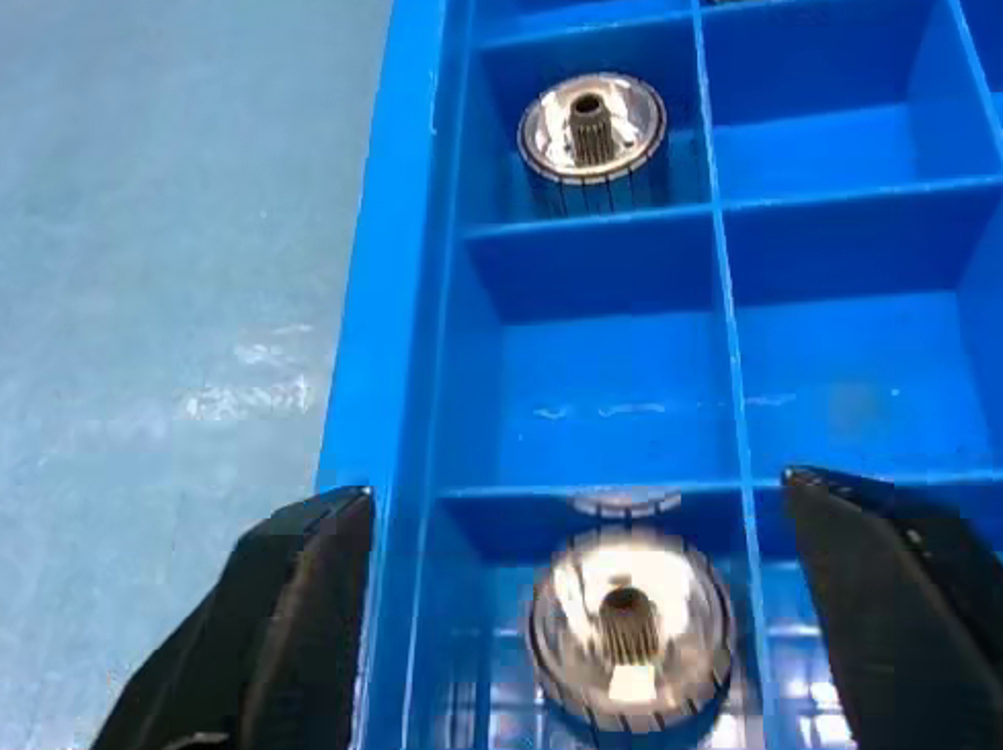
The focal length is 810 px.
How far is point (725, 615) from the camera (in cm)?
14.1
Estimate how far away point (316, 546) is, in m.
0.084
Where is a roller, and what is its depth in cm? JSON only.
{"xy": [632, 644], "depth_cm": 14.0}
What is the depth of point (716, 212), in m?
0.167
